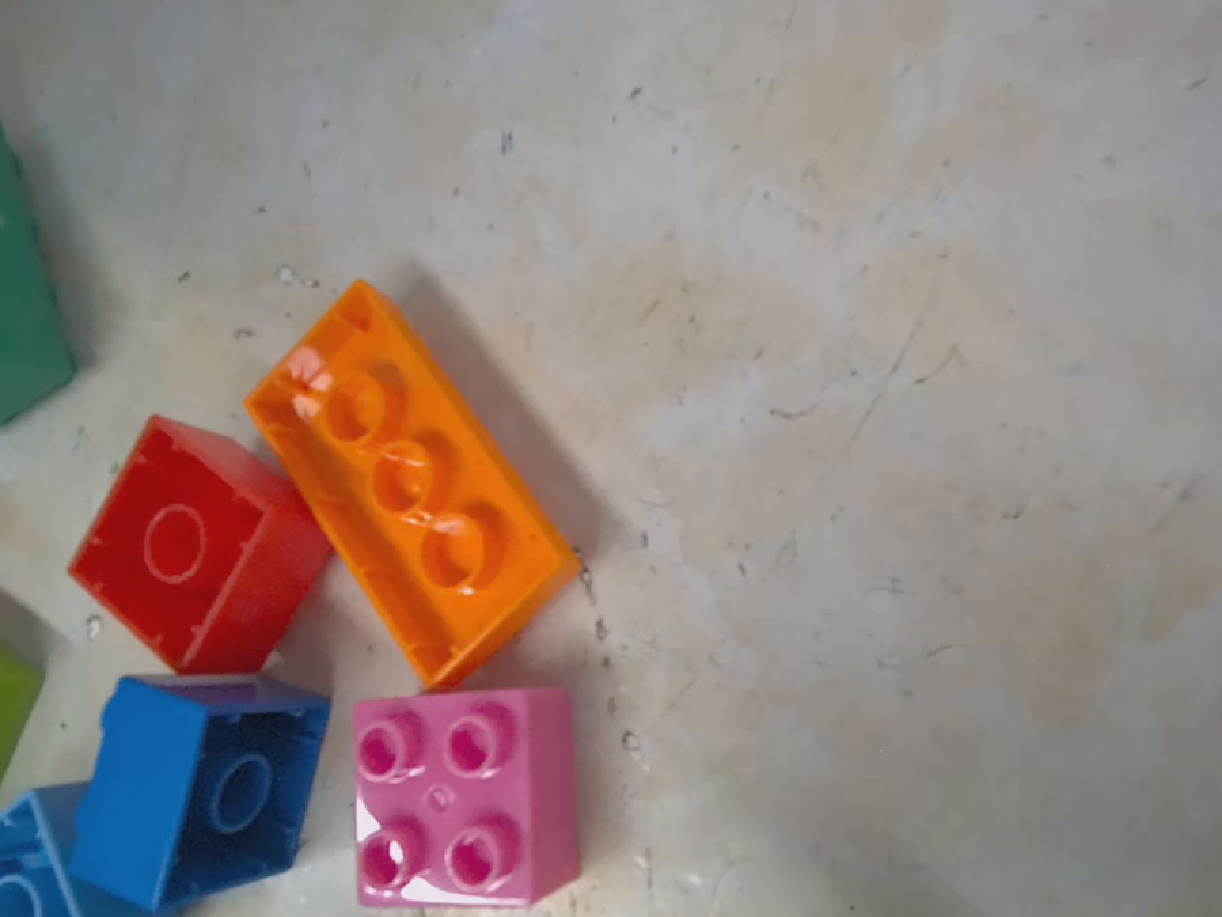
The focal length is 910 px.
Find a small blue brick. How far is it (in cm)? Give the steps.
Location: (202, 783)
Edges: (96, 768), (303, 815)
Apparent size = sqrt((303 - 96)^2 + (815 - 768)^2) = 212 px
Actual size ≈ 3.5 cm
Depth = focal length * actual size / apparent size = 910 * 3.5 / 212 = 15.0 cm
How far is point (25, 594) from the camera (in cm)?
19.6
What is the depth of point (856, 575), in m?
0.148
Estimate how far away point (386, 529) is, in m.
0.163
